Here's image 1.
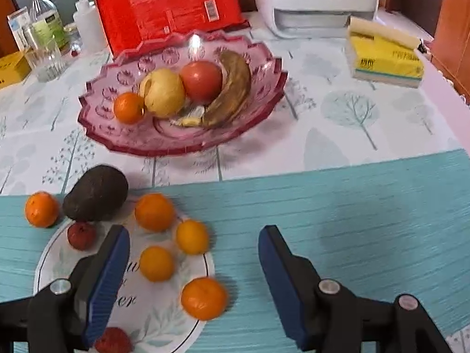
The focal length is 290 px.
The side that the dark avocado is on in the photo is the left.
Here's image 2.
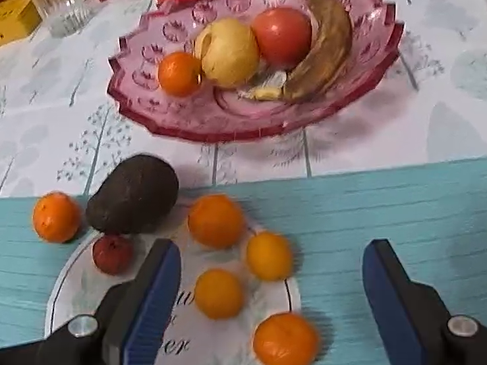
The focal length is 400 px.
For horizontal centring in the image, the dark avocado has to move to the right.
